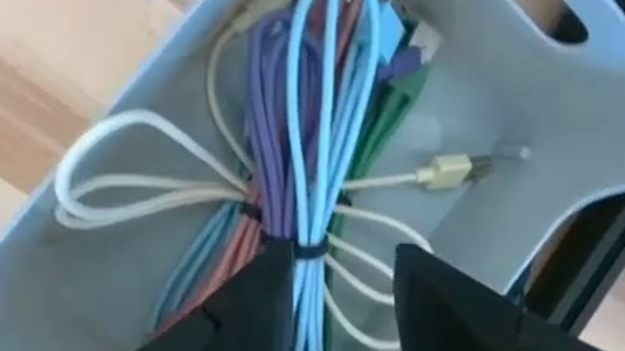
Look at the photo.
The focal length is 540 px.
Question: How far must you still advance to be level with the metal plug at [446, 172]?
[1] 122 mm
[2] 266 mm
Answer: [1]

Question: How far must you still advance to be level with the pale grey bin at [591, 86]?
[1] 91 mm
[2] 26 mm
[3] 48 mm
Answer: [1]

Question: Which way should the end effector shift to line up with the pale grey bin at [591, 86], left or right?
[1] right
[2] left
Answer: [1]

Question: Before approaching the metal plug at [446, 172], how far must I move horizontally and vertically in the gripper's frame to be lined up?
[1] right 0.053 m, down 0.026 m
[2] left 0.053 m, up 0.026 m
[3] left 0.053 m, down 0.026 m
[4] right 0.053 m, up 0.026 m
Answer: [1]

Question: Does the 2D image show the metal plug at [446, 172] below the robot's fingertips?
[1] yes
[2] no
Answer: [2]

